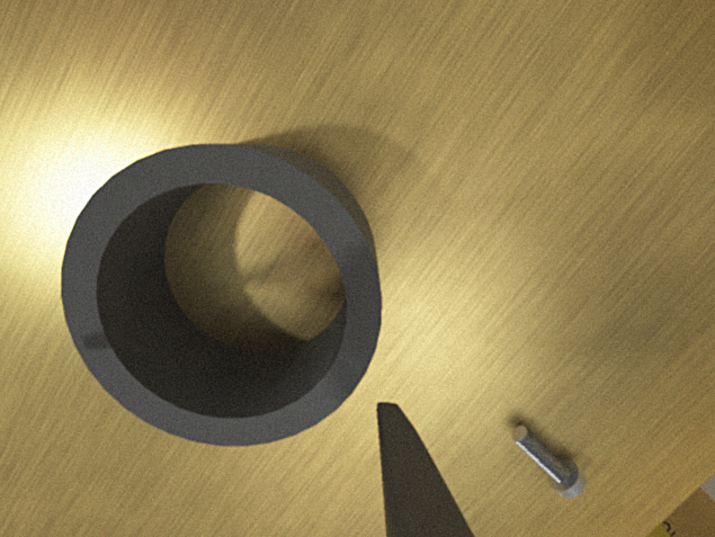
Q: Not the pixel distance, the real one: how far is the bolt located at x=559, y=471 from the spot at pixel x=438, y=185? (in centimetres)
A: Around 13.5 cm
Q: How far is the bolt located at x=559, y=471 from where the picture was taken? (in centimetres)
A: Around 19.4 cm
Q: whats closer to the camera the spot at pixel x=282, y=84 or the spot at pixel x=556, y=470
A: The spot at pixel x=282, y=84
